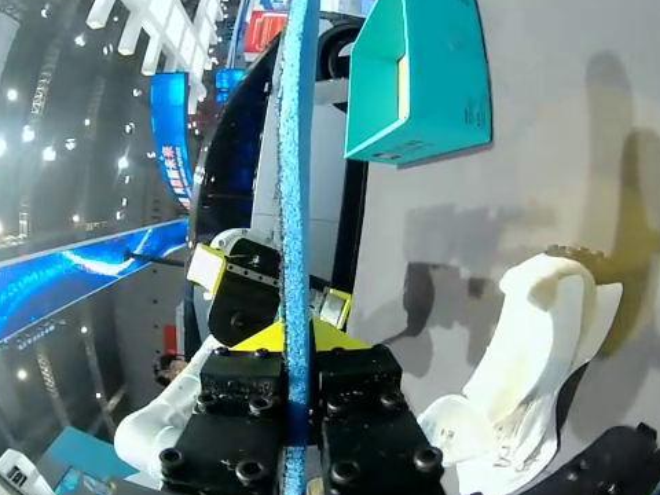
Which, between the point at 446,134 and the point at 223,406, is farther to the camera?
the point at 446,134

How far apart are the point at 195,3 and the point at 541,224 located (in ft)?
27.45

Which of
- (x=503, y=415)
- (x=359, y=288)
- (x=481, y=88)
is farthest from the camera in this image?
(x=359, y=288)

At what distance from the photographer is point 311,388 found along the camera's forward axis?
8.3 centimetres

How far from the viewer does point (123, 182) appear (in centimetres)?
524.2

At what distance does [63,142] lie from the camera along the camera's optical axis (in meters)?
3.41

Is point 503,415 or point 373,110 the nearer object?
point 503,415

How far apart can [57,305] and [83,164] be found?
2874mm

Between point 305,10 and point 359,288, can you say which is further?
point 359,288

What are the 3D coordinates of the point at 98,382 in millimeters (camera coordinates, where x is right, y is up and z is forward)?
(-5347, -3497, 4785)

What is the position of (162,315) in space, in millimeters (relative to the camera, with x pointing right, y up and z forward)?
(-3776, -1671, 5810)

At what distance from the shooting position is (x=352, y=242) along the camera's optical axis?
278.8 cm

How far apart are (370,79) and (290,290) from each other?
0.73 m

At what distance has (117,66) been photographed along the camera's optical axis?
398.9 centimetres

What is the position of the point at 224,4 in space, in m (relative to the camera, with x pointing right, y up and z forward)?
(-2.552, 6.152, 5.156)

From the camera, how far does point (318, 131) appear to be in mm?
2508

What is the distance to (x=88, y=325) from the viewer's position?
14.967ft

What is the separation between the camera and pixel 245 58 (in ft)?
18.34

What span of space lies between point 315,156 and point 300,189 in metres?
2.60

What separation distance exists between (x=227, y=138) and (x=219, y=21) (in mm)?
5765

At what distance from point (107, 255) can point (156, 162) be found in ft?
8.26

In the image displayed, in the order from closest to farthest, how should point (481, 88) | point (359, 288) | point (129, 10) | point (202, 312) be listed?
point (481, 88), point (359, 288), point (202, 312), point (129, 10)

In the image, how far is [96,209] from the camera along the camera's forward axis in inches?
183.12
